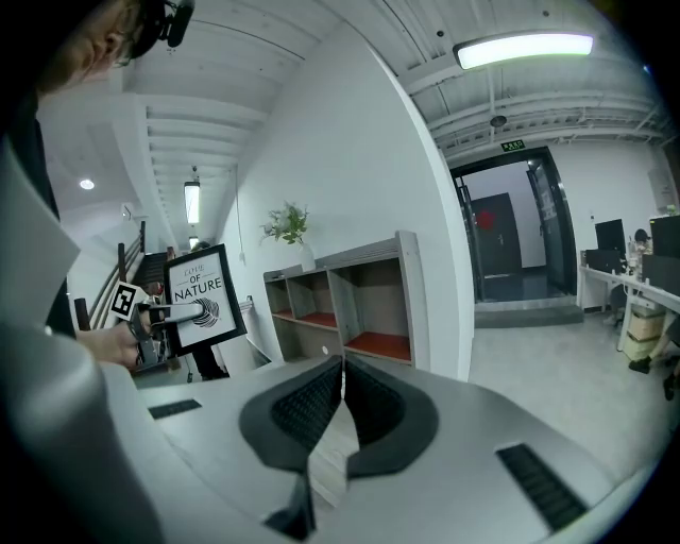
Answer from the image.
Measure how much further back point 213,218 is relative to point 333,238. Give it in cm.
About 205.7 centimetres
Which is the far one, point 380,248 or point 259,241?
Point 259,241
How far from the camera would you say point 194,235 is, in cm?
About 302.1 centimetres
